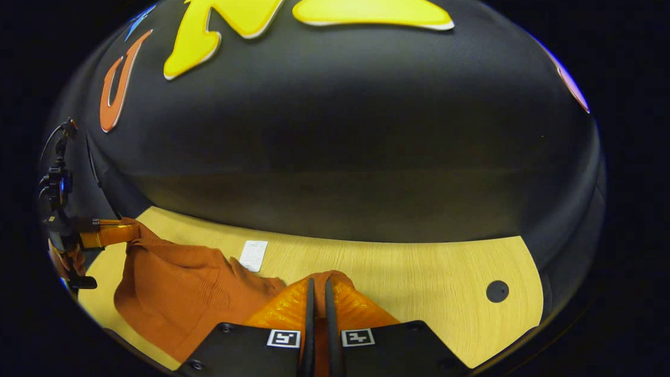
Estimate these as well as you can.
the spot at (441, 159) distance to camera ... 18.4 cm
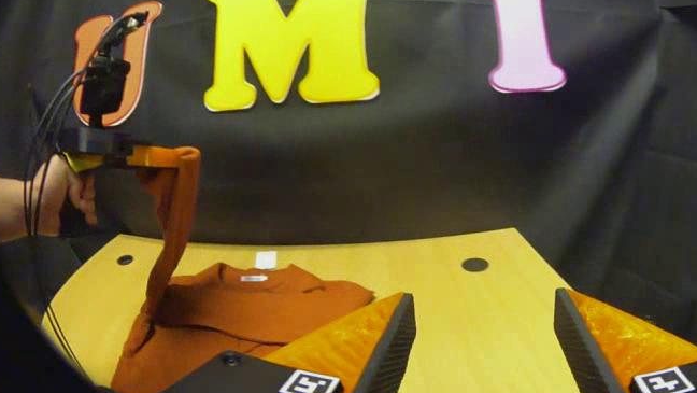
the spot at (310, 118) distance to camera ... 65.0 cm
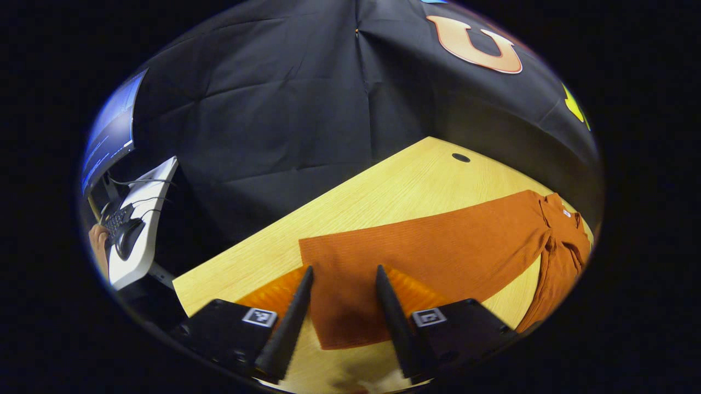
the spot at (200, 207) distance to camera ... 49.5 cm
